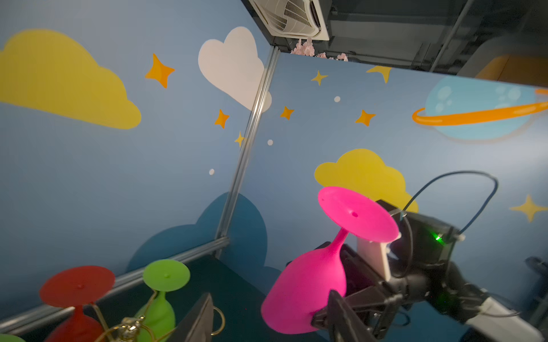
Need the closer of the spot at (x=193, y=117) and the spot at (x=110, y=123) to the camera. the spot at (x=110, y=123)
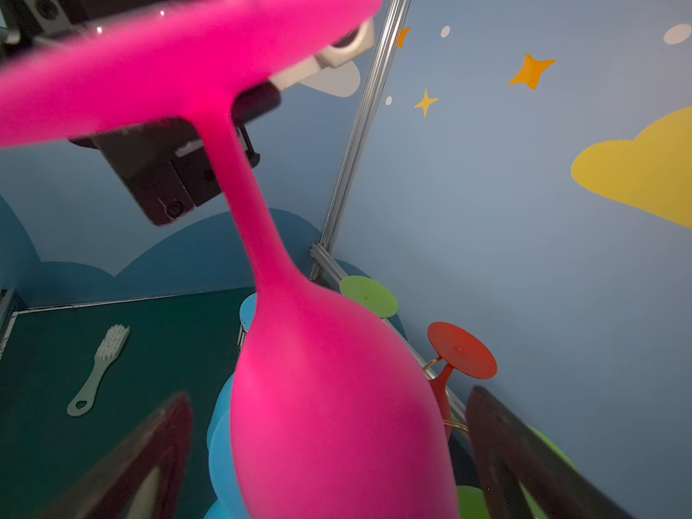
Need the closer of the spot at (x=267, y=293) and the spot at (x=504, y=360) to the camera. the spot at (x=267, y=293)
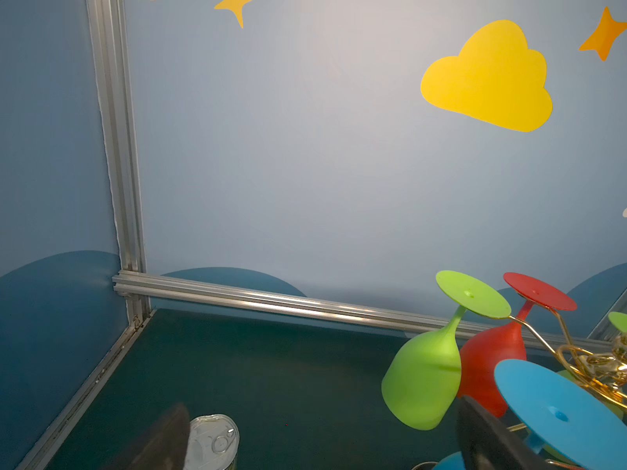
Need the closer of the spot at (x=484, y=201) and the spot at (x=41, y=60) to the camera. the spot at (x=41, y=60)
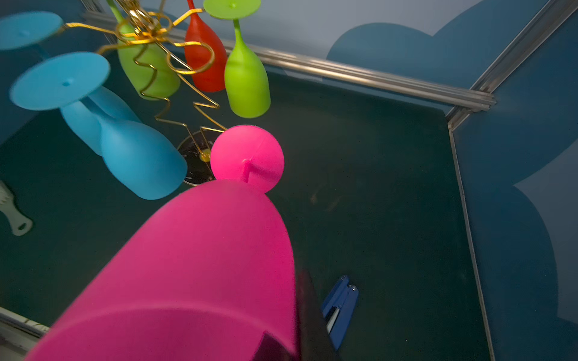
Need the closer of the spot at (x=459, y=323) and the spot at (x=137, y=18) to the camera. the spot at (x=137, y=18)
